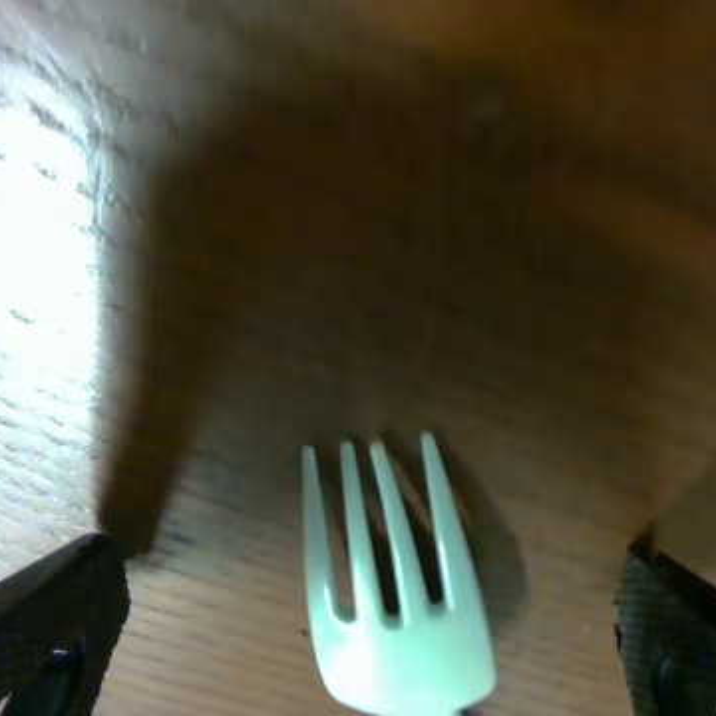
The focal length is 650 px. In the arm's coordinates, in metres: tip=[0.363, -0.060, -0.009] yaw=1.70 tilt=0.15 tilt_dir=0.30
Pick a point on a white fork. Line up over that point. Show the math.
White fork: at (404, 665)
Spot straight below the gripper: (364, 592)
Offset right in the image ≈ 0.006 m
Offset up in the image ≈ -0.002 m
Image right, in the arm's axes = (cos(yaw), sin(yaw)) = (cos(1.70), sin(1.70)) = (-0.129, 0.992)
Image up, in the arm's axes = (-sin(yaw), cos(yaw)) = (-0.992, -0.129)
Move = offset right × image right + offset up × image up = 0.006 × (-0.129, 0.992) + (-0.002) × (-0.992, -0.129) = (0.001, 0.006) m
Target = tip + move = (0.363, -0.060) + (0.001, 0.006) = (0.364, -0.054) m
Length of the move = √(0.001² + 0.006²) = 0.006 m
Already lined up (within 0.02 m)? 0.006 < 0.02, so yes
